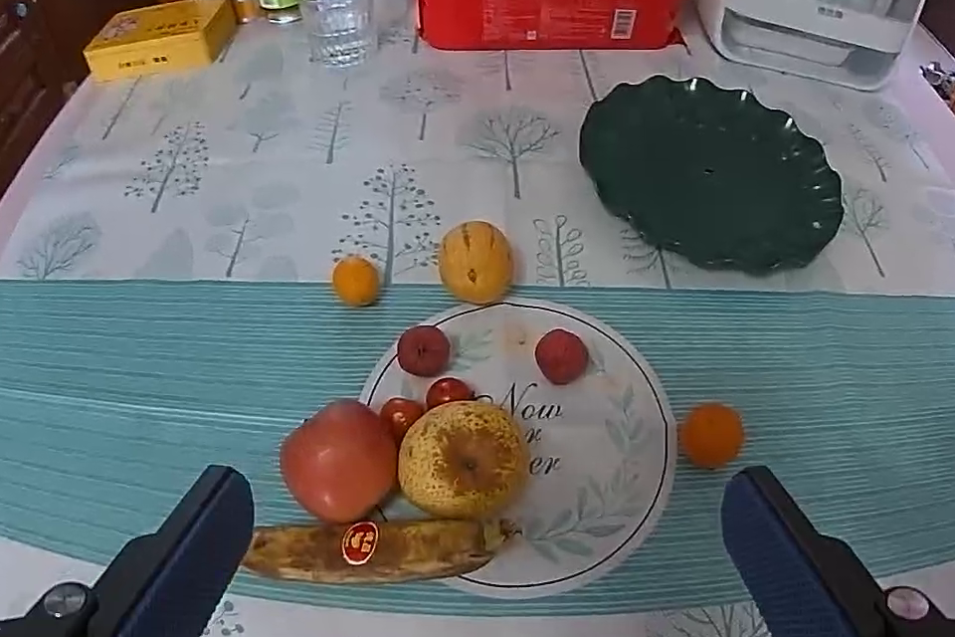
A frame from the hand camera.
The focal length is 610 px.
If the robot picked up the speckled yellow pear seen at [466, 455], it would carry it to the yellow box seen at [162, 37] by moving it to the left in the frame.
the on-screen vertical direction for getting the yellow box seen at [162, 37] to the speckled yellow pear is down
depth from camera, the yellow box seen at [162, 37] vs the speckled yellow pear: farther
